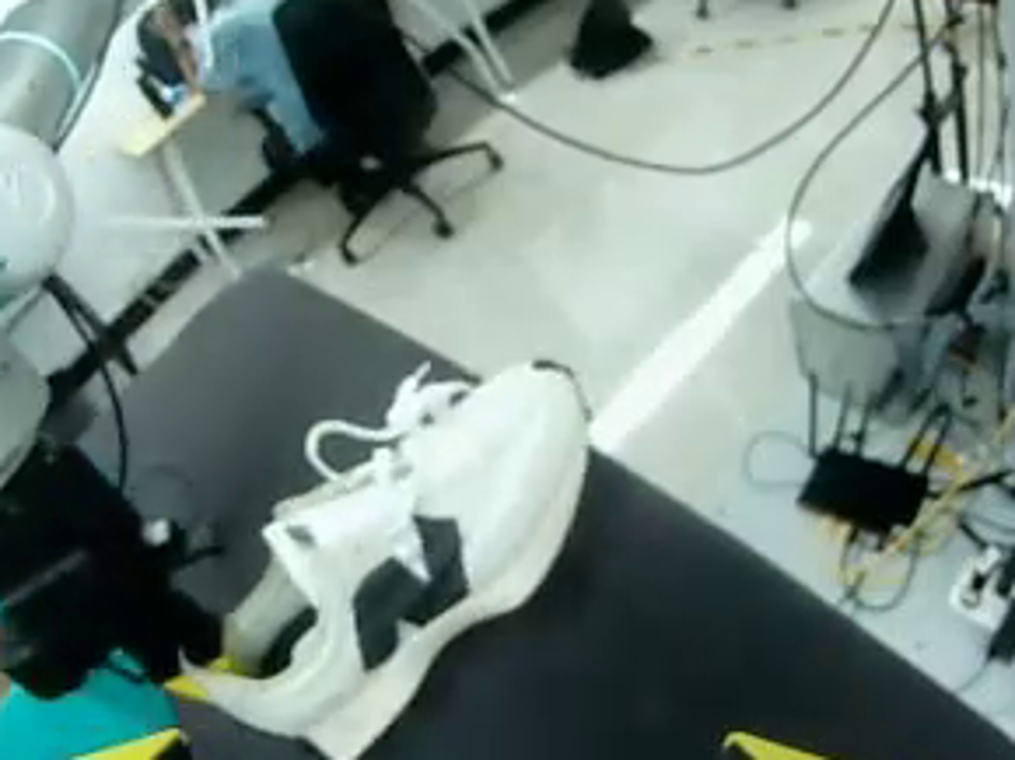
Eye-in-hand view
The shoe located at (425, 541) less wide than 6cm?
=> no
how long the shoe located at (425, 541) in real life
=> Looks like 25.1cm.
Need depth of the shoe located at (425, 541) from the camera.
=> Maybe 41.5cm.
